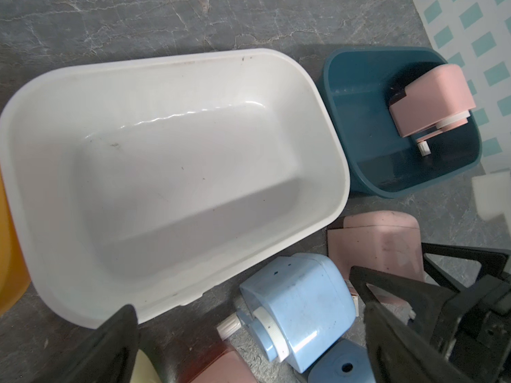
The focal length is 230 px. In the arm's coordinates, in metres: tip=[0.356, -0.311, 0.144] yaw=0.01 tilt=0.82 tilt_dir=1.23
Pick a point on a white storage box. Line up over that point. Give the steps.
White storage box: pixel (173, 164)
Where the gripper would land: (199, 288)
Gap right in the picture: about -0.032 m
Gap up in the picture: about 0.108 m
Picture right, in the arm's axes = (cos(yaw), sin(yaw)) = (cos(0.01), sin(0.01)) = (1.000, 0.010)
Picture up, in the arm's axes = (-sin(yaw), cos(yaw)) = (-0.010, 1.000)
Move = gap right * picture right + gap up * picture up = -0.032 * (1.000, 0.010) + 0.108 * (-0.010, 1.000) = (-0.033, 0.108) m
Target = tip + move = (0.356, -0.311) + (-0.033, 0.108) = (0.323, -0.203) m
Length of the move = sqrt((-0.033)^2 + 0.108^2) = 0.113 m
Already lined up (within 0.02 m)? 0.113 >= 0.02, so no
